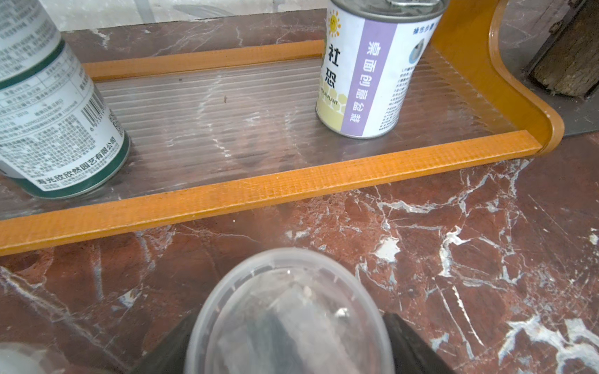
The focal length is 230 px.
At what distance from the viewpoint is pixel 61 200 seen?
15.4 cm

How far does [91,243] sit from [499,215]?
30.3 cm

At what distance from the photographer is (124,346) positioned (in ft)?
0.415

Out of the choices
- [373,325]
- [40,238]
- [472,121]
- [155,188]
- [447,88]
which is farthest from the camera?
[447,88]

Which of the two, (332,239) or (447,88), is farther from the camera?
(447,88)

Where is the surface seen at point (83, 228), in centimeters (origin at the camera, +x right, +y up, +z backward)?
(-13.4, -2.4, -13.8)

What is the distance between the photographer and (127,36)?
30.8cm

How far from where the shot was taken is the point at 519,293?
158 mm

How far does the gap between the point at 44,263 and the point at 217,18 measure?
346mm

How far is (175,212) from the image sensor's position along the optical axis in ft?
0.485

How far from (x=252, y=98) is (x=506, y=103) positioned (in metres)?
0.239

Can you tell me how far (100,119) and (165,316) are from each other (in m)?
0.127

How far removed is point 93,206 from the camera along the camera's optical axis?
0.146m

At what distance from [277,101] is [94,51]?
248mm

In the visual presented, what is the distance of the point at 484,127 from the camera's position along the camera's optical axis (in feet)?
0.790

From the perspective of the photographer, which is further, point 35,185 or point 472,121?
point 472,121

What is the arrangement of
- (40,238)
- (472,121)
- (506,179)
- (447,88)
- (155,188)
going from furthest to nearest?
(447,88), (472,121), (506,179), (155,188), (40,238)

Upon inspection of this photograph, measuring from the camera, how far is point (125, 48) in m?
0.292

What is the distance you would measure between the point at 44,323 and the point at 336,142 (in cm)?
23.4

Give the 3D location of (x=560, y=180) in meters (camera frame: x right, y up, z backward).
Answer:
(0.225, 0.005, -0.213)

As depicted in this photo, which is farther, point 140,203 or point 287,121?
point 287,121

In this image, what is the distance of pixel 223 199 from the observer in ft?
0.509

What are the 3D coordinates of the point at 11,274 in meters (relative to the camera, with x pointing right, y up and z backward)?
(-0.187, -0.053, -0.142)
